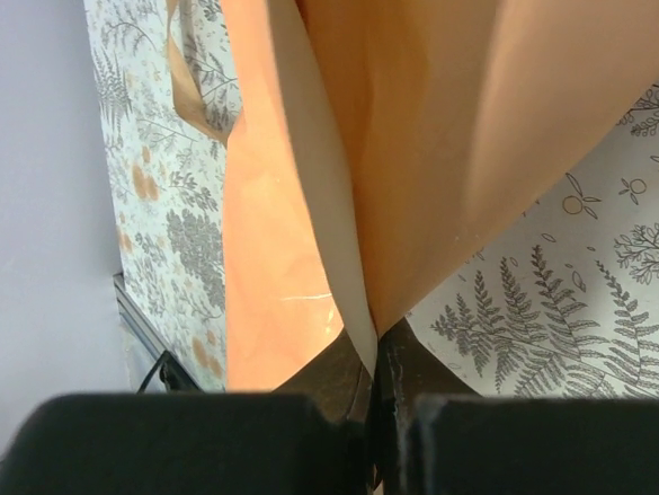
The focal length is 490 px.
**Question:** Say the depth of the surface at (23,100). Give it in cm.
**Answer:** It's 65.0 centimetres away.

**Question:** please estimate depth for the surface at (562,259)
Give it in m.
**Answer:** Somewhere near 0.206 metres.

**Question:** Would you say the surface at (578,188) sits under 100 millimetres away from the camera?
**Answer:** no

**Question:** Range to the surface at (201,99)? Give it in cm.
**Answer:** The depth is 43.5 centimetres.

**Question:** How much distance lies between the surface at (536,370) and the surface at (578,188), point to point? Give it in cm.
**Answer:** The distance is about 9.4 centimetres.

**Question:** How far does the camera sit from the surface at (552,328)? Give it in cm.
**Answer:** It's about 21.8 centimetres away.

